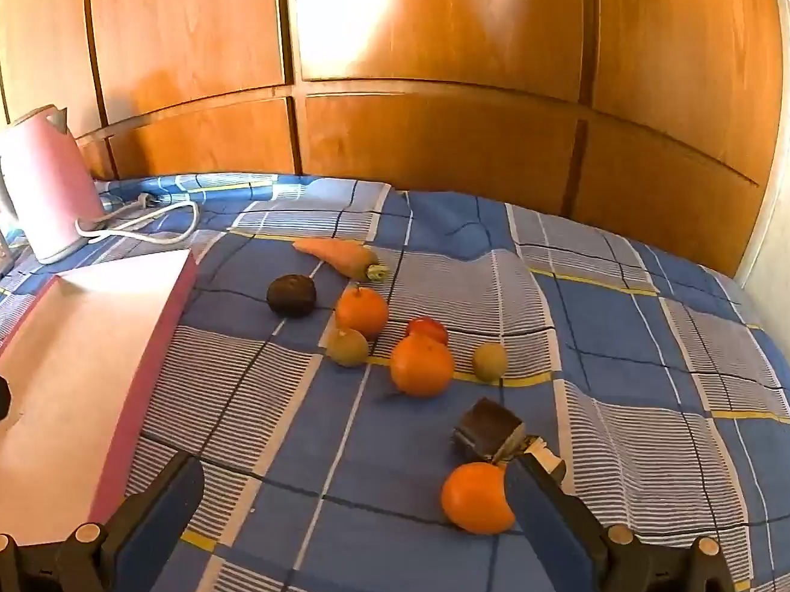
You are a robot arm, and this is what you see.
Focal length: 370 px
If a crop box centered on the dark round fruit at pixel (292, 296) were slid until it was centered on the small red fruit at pixel (426, 326), would it slide left or right?

right

If the small red fruit at pixel (426, 326) is towed to the left on screen, is it being pulled toward the dark round fruit at pixel (292, 296)?

yes

